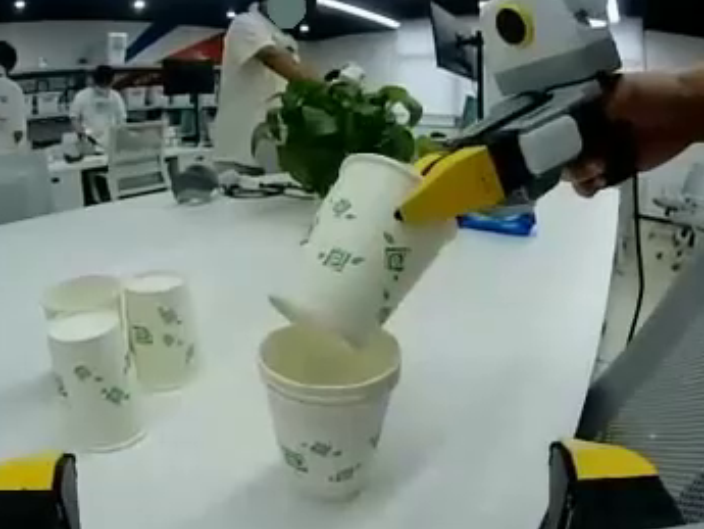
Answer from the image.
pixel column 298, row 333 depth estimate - 0.243 m.
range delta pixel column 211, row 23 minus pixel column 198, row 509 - 5.022 m.
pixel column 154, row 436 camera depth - 0.268 m.
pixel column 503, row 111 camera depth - 0.239 m.
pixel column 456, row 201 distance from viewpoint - 0.189 m.
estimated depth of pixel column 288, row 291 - 0.196 m.
